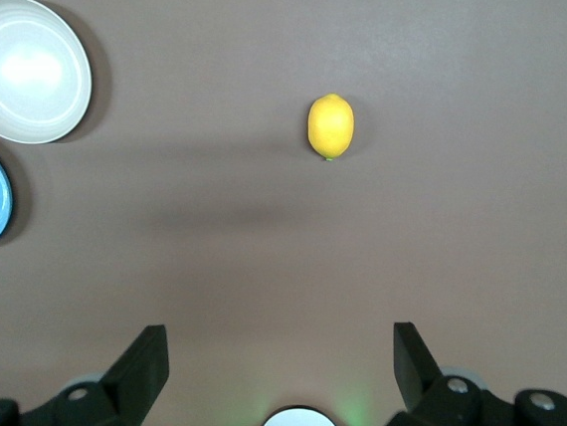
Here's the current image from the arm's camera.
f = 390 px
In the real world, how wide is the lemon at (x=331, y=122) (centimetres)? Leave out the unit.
6.0

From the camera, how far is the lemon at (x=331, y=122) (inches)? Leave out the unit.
19.8

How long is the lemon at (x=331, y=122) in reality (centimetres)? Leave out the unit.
8.8

